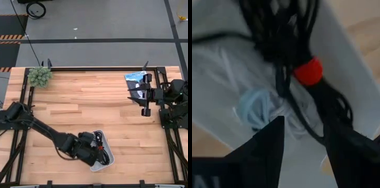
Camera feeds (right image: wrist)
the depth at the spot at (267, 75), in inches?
I'd say 7.5 inches.
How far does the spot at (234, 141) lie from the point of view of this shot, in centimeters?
It's about 19.1 centimeters away.
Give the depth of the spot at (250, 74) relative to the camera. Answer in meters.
The depth is 0.184 meters.
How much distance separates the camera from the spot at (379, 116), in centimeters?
About 17.3 centimeters from the camera.
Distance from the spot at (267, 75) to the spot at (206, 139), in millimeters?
~94 millimeters
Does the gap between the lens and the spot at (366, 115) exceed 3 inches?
Yes
